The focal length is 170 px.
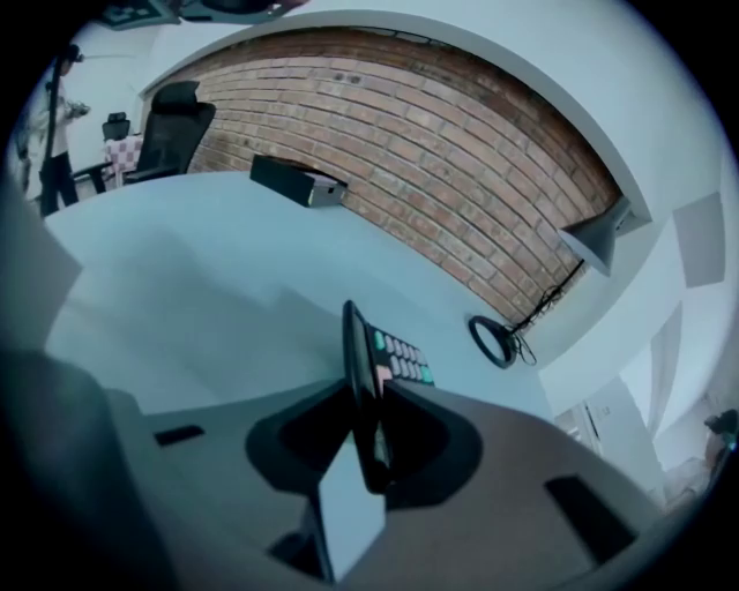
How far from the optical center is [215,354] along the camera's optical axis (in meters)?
0.12

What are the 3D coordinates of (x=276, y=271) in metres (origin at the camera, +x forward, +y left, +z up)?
(0.223, 0.133, 0.032)

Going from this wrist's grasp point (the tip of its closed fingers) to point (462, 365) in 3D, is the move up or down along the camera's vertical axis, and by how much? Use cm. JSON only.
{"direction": "down", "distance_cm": 6.5}

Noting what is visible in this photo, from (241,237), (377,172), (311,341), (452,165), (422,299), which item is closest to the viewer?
(311,341)

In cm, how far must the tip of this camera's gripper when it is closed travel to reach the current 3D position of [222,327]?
14.5

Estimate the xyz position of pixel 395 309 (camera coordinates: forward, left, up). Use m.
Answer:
(0.285, -0.040, -0.025)

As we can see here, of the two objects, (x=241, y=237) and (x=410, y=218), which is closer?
(x=241, y=237)

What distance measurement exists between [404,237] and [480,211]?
258 millimetres

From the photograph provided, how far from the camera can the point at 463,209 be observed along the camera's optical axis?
1.523ft

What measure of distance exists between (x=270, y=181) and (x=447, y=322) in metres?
0.58

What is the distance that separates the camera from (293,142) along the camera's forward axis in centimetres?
50.1

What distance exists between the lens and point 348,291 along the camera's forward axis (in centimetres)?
26.3

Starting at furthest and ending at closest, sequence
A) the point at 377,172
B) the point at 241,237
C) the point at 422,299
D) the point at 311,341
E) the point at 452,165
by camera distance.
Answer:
1. the point at 377,172
2. the point at 452,165
3. the point at 422,299
4. the point at 241,237
5. the point at 311,341

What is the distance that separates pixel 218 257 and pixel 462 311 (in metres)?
0.50

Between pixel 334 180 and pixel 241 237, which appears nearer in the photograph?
pixel 241 237

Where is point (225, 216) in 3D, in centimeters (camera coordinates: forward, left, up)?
(25.2, 27.4, 14.8)

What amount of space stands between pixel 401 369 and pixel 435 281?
37.4 centimetres

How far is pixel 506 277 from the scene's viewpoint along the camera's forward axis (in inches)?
20.06

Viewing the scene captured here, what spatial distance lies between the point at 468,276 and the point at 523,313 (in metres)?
0.29

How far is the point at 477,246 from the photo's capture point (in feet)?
1.64

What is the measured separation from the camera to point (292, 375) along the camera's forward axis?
0.14m

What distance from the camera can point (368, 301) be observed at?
10.56 inches

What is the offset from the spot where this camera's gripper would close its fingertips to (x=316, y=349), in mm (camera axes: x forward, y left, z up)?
(68, 51, -5)

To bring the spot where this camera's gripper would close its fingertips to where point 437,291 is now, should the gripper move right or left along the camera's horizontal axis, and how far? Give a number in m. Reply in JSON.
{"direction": "right", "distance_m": 0.171}

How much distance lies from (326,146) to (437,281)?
0.59 metres

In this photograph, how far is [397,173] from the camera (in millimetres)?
474
